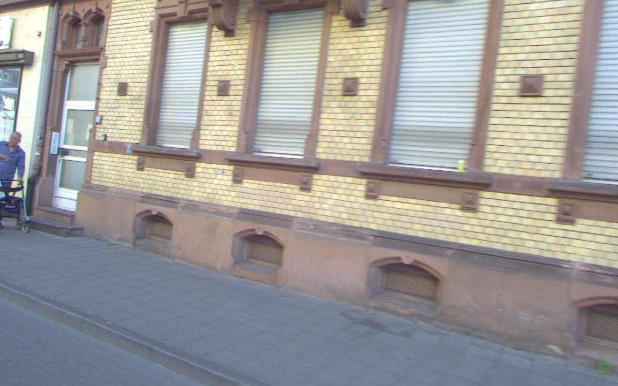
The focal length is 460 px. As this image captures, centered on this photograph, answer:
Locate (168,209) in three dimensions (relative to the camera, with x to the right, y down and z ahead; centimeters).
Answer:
(-231, 27, 765)

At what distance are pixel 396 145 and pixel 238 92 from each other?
2.65m

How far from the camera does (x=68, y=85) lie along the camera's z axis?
32.6 ft

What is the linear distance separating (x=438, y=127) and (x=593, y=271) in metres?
2.28

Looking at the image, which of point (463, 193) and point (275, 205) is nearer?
point (463, 193)

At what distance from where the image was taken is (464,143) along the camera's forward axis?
5478mm

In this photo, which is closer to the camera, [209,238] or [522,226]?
[522,226]

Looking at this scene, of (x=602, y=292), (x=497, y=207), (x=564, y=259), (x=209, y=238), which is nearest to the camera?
(x=602, y=292)

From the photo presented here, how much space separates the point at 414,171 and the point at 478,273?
1.35 m

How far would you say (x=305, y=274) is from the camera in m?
6.17

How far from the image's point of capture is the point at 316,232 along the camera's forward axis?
6.18 meters

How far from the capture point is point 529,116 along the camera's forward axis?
496cm

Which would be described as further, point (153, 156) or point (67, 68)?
point (67, 68)

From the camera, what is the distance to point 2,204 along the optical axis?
8.39 meters

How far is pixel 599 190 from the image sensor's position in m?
4.47

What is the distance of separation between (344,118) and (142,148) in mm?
3906

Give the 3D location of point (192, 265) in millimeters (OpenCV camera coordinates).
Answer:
(-1845, 1107, 7293)

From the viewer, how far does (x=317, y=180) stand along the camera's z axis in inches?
248

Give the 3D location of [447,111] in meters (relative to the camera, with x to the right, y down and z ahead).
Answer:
(1.69, -0.96, 5.61)

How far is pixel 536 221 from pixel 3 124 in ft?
40.7

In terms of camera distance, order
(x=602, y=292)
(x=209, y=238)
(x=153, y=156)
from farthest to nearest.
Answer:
(x=153, y=156) → (x=209, y=238) → (x=602, y=292)

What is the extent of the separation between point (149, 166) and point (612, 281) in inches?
273

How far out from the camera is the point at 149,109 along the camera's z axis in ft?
26.9
